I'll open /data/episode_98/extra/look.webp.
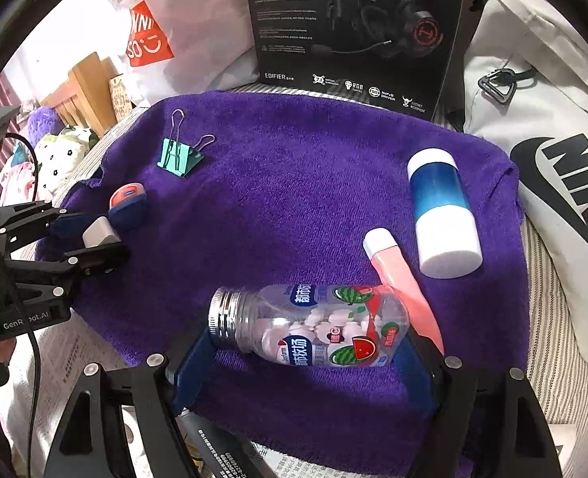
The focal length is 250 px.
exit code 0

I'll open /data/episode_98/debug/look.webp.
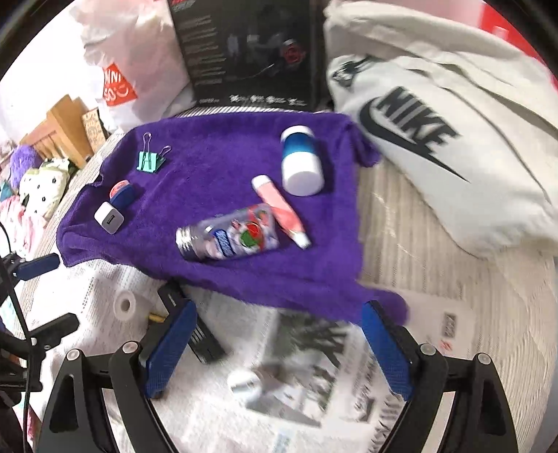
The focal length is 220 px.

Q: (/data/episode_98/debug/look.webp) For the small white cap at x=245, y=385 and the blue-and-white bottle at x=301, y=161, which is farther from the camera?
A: Farther: the blue-and-white bottle
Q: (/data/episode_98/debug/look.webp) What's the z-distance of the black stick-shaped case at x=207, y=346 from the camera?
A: Maybe 14.6 centimeters.
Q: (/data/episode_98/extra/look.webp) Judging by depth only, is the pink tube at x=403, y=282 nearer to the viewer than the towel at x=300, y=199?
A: yes
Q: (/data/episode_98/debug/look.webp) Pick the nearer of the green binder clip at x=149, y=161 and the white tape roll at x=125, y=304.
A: Looks like the white tape roll.
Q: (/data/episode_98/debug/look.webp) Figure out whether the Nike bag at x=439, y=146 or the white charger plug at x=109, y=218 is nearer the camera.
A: The Nike bag sits closer.
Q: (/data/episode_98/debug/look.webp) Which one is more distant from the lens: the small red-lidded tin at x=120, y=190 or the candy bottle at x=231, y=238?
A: The small red-lidded tin lies farther out.
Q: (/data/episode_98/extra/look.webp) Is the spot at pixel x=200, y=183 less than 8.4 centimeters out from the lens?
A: no
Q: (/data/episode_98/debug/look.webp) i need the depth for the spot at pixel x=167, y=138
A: 29.0 centimeters or so.
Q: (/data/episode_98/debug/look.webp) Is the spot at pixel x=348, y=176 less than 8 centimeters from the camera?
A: no
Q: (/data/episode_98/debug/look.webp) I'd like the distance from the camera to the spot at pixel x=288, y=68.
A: Roughly 25.7 centimeters.
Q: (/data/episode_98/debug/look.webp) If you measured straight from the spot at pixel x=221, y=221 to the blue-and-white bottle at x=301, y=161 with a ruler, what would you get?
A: About 9.0 centimeters apart.
